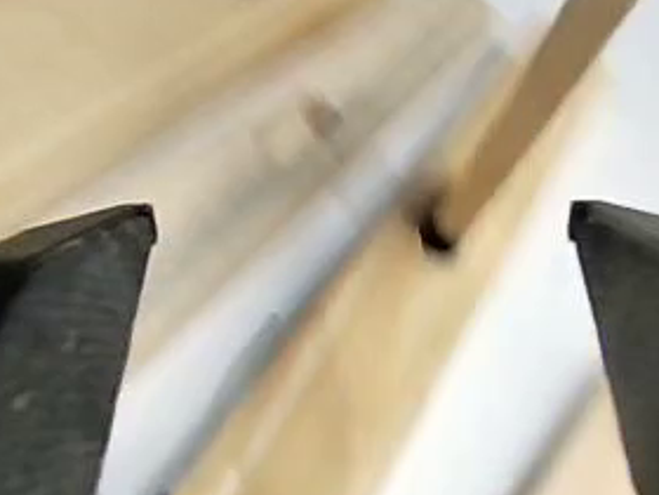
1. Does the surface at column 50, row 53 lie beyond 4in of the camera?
Yes.
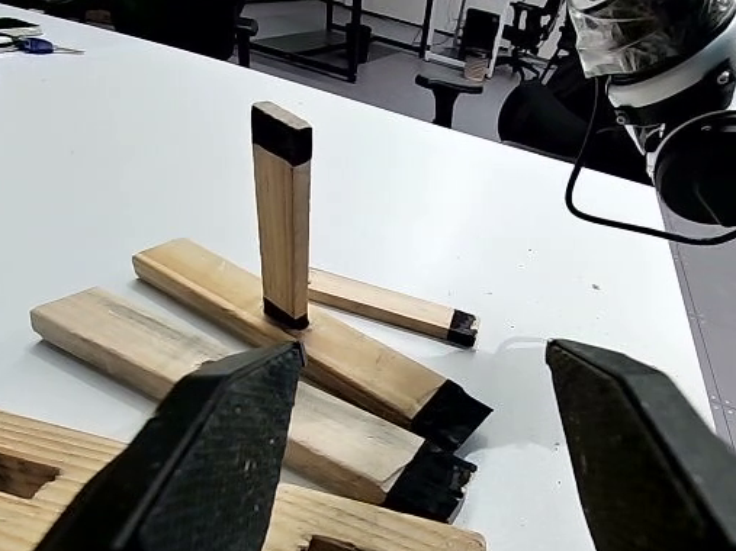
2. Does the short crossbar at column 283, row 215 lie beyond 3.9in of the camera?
Yes.
